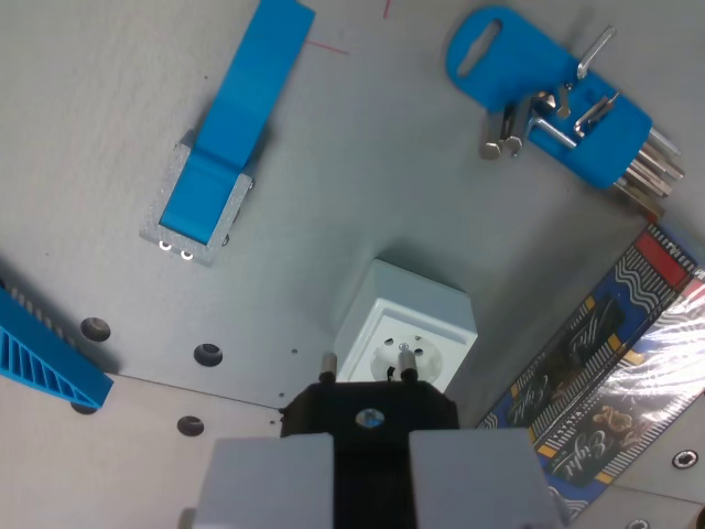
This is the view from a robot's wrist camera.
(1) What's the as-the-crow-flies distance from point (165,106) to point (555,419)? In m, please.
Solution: They're about 0.271 m apart.
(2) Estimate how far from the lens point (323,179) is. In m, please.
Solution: Roughly 0.367 m.
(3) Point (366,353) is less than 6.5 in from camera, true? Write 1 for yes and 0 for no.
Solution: 0
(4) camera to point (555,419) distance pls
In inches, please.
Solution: About 14.8 in from the camera.
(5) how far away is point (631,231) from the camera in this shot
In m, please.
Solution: It's 0.387 m away.
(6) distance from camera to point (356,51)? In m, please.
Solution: 0.336 m from the camera.
